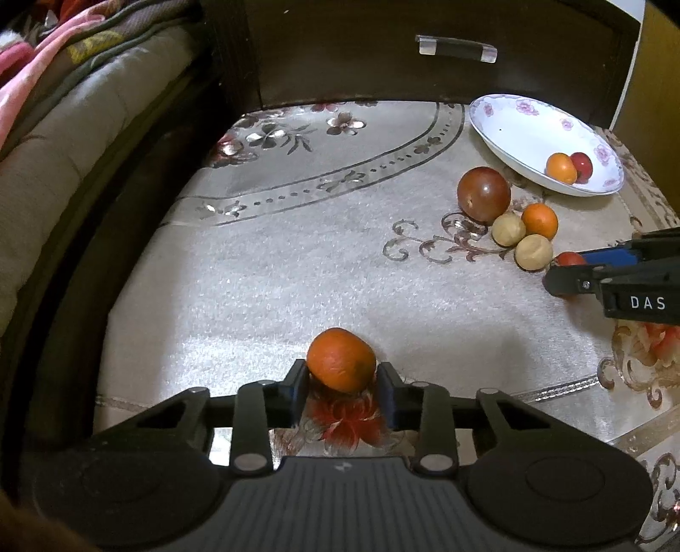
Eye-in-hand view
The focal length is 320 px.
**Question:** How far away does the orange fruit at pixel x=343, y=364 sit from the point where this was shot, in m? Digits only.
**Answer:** 0.135

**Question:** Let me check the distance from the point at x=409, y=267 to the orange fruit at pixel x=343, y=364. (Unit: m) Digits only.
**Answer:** 0.097

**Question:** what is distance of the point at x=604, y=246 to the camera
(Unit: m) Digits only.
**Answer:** 0.206

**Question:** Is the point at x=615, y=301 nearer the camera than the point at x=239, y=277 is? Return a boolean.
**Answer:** True

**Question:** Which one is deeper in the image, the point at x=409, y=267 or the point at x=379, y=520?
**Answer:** point at x=409, y=267

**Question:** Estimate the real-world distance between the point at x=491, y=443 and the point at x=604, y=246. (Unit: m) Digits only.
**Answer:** 0.252

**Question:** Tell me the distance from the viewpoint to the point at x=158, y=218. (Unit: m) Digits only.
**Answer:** 0.223

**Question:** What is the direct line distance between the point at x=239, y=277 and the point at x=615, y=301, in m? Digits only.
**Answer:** 0.228

